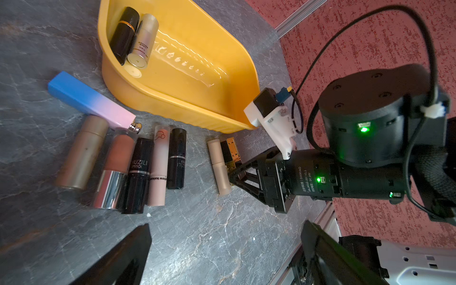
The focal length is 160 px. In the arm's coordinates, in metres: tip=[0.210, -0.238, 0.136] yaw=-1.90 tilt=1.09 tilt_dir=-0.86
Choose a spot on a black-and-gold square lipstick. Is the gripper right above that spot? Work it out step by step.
Black-and-gold square lipstick: pixel (230, 151)
Going straight down, the gripper lands at: (146, 223)
Gap right in the picture ≈ 0.111 m
Gap up in the picture ≈ 0.102 m
Picture right, in the arm's axes = (cos(yaw), sin(yaw)) = (cos(-1.90), sin(-1.90)) = (-0.323, -0.946)
Picture up, in the arm's axes = (-sin(yaw), cos(yaw)) = (0.946, -0.323)
Move = gap right × picture right + gap up × picture up = 0.111 × (-0.323, -0.946) + 0.102 × (0.946, -0.323) = (0.061, -0.138) m
Goal = tip + move = (0.210, -0.238) + (0.061, -0.138) = (0.271, -0.376) m
Length of the move = √(0.061² + (-0.138)²) = 0.151 m
Lined up (within 0.02 m)? 0.151 ≥ 0.02, so no
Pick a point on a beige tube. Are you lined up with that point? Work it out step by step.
Beige tube: pixel (218, 167)
Going straight down, the gripper lands at: (146, 223)
Gap right in the picture ≈ 0.093 m
Gap up in the picture ≈ 0.074 m
Picture right, in the arm's axes = (cos(yaw), sin(yaw)) = (cos(-1.90), sin(-1.90)) = (-0.323, -0.946)
Picture up, in the arm's axes = (-sin(yaw), cos(yaw)) = (0.946, -0.323)
Move = gap right × picture right + gap up × picture up = 0.093 × (-0.323, -0.946) + 0.074 × (0.946, -0.323) = (0.040, -0.112) m
Goal = tip + move = (0.210, -0.238) + (0.040, -0.112) = (0.250, -0.350) m
Length of the move = √(0.040² + (-0.112)²) = 0.119 m
Lined up (within 0.02 m)? 0.119 ≥ 0.02, so no
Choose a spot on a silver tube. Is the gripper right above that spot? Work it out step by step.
Silver tube: pixel (144, 40)
Going straight down, the gripper lands at: (146, 223)
Gap right in the picture ≈ -0.051 m
Gap up in the picture ≈ 0.203 m
Picture right, in the arm's axes = (cos(yaw), sin(yaw)) = (cos(-1.90), sin(-1.90)) = (-0.323, -0.946)
Picture up, in the arm's axes = (-sin(yaw), cos(yaw)) = (0.946, -0.323)
Move = gap right × picture right + gap up × picture up = -0.051 × (-0.323, -0.946) + 0.203 × (0.946, -0.323) = (0.209, -0.017) m
Goal = tip + move = (0.210, -0.238) + (0.209, -0.017) = (0.419, -0.255) m
Length of the move = √(0.209² + (-0.017)²) = 0.210 m
Lined up (within 0.02 m)? 0.210 ≥ 0.02, so no
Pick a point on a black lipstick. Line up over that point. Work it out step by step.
Black lipstick: pixel (125, 34)
Going straight down, the gripper lands at: (146, 223)
Gap right in the picture ≈ -0.071 m
Gap up in the picture ≈ 0.199 m
Picture right, in the arm's axes = (cos(yaw), sin(yaw)) = (cos(-1.90), sin(-1.90)) = (-0.323, -0.946)
Picture up, in the arm's axes = (-sin(yaw), cos(yaw)) = (0.946, -0.323)
Move = gap right × picture right + gap up × picture up = -0.071 × (-0.323, -0.946) + 0.199 × (0.946, -0.323) = (0.211, 0.003) m
Goal = tip + move = (0.210, -0.238) + (0.211, 0.003) = (0.421, -0.235) m
Length of the move = √(0.211² + 0.003²) = 0.211 m
Lined up already (within 0.02 m)? 0.211 ≥ 0.02, so no
